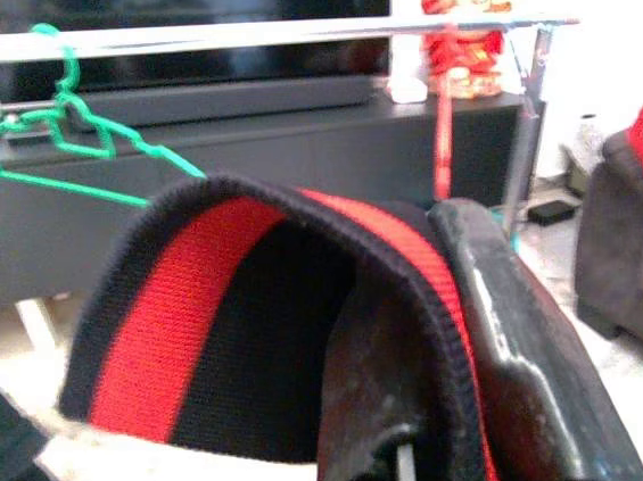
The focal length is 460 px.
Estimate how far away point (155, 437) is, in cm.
7.8
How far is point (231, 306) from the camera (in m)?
0.08
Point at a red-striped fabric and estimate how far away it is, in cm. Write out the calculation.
Position in the image: (161, 340)
Endpoints: (140, 293), (209, 329)
Apparent size = sqrt((209 - 140)**2 + (329 - 293)**2) = 78 px
Real size ~ 1.2 cm
Distance from the camera = focal length * real size / apparent size = 460 * 1.2 / 78 = 7.1 cm
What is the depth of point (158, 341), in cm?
7.5
